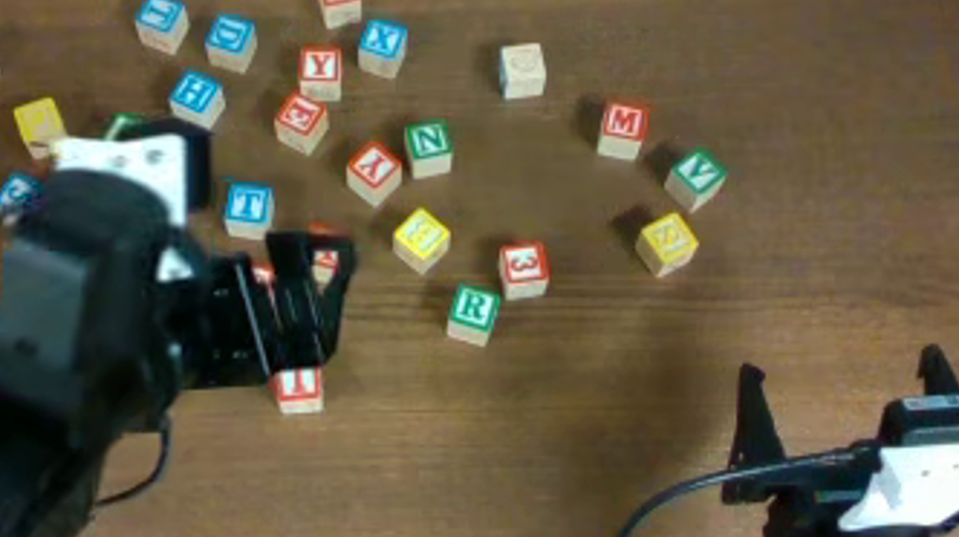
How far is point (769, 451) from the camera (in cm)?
71.4
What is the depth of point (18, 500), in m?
0.468
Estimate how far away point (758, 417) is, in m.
0.734
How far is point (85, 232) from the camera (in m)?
0.493
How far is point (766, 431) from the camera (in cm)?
72.6
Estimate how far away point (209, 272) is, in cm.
60.5
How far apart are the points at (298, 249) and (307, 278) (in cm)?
1.4
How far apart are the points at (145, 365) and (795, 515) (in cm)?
36.2
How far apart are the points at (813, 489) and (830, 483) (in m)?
0.010
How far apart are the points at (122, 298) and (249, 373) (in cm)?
11.8
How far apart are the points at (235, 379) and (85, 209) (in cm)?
14.4
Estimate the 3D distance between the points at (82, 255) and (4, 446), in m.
0.077
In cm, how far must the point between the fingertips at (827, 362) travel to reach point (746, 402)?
5.5
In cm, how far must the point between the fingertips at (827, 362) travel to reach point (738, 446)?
7.4
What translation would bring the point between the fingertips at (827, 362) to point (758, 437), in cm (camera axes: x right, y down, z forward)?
-5.6, 3.7, -5.3
